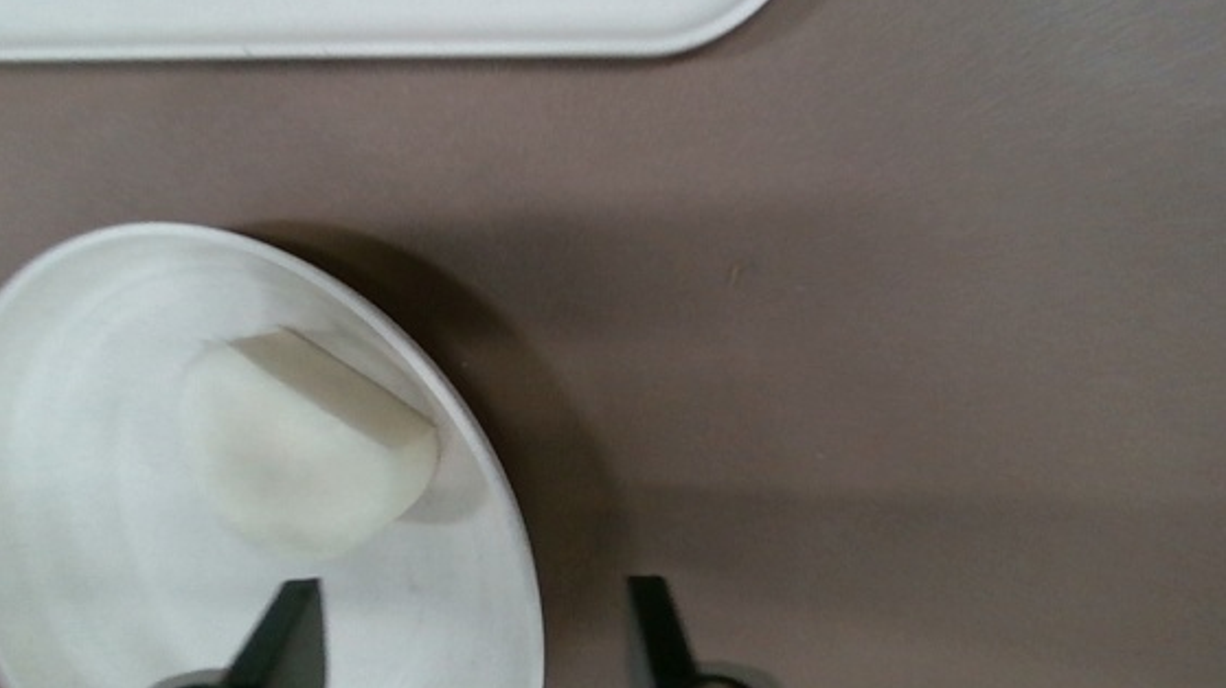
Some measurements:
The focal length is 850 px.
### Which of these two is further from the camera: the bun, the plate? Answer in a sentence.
Of the bun and the plate, the camera is farther from the plate.

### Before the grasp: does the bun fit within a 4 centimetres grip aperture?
no

